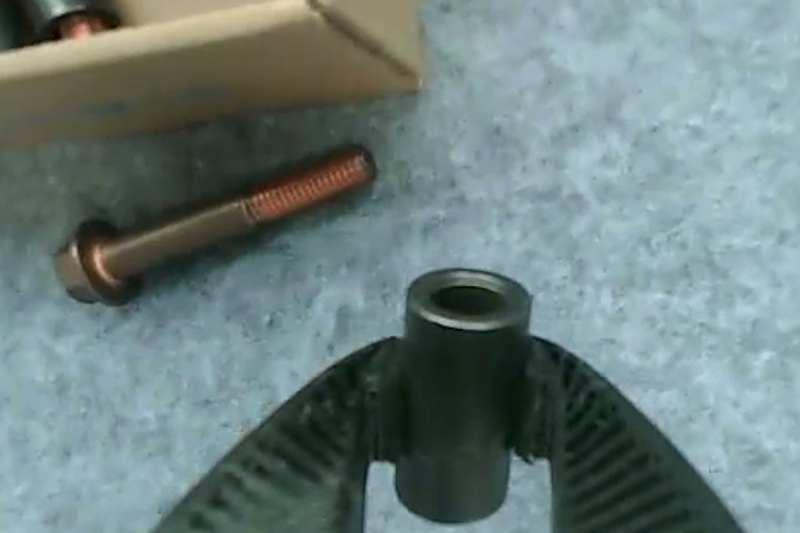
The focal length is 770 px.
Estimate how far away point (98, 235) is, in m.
0.18
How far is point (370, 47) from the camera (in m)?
0.14
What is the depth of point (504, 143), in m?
0.17
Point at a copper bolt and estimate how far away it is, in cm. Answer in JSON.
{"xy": [103, 263], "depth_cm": 17.4}
